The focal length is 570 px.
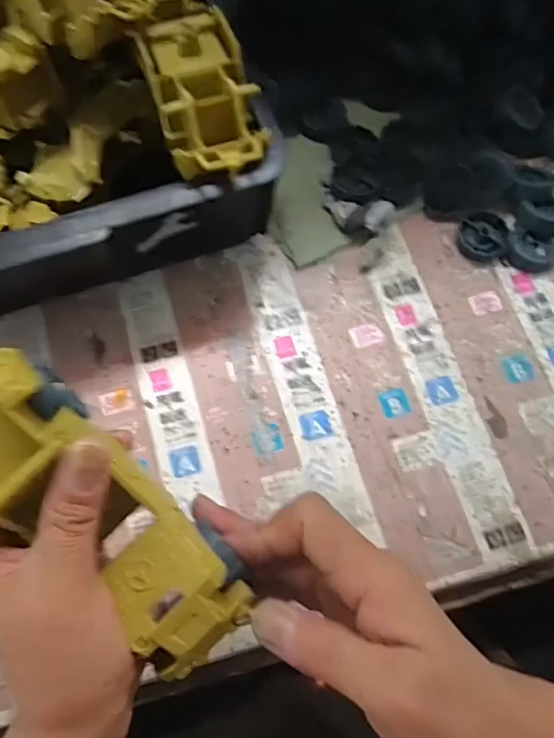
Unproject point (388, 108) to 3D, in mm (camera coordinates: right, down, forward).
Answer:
(90, -213, 484)

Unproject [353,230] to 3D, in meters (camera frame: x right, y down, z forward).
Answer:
(0.058, -0.106, 0.450)

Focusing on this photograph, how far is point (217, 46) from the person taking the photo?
1.199 feet

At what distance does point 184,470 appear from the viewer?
39.2 cm

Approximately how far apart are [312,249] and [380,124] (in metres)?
0.12

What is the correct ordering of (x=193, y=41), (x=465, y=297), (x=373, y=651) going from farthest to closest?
1. (x=465, y=297)
2. (x=193, y=41)
3. (x=373, y=651)

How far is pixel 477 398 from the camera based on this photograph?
1.396ft

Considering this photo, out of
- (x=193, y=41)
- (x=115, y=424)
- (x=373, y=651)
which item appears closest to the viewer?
(x=373, y=651)

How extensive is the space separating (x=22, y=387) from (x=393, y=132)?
1.256 feet

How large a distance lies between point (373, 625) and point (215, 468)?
17.9 centimetres

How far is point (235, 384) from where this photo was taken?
41.4 cm

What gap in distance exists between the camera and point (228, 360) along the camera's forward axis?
1.379 feet

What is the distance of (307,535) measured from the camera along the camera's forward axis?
253 millimetres

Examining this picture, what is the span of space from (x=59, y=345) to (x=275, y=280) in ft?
0.56

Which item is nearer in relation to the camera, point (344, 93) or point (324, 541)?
point (324, 541)

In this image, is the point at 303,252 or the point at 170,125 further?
the point at 303,252

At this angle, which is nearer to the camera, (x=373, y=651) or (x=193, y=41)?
(x=373, y=651)

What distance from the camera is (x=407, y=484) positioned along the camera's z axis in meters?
0.40

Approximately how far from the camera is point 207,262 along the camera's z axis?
44.8 centimetres

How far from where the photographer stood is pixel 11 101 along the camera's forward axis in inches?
14.90

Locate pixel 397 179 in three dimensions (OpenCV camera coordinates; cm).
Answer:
(9.4, -15.1, 47.2)

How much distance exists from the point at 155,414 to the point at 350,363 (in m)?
0.15

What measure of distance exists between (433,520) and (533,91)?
13.45 inches
